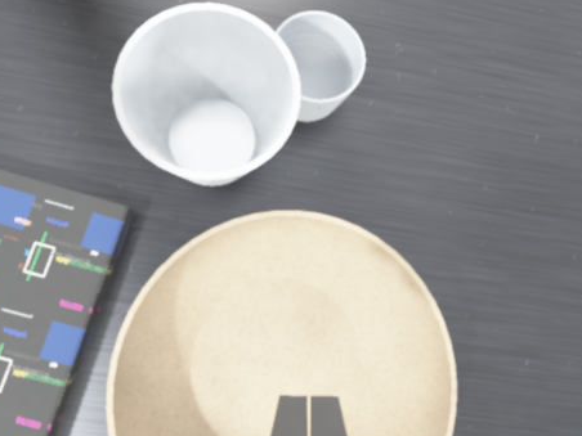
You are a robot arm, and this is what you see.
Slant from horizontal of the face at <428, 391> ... 70 degrees
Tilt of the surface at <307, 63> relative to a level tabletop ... 0 degrees
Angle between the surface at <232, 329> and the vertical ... 90 degrees
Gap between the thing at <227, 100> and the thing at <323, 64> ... 0.9 cm
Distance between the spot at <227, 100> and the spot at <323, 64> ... 6.9 cm
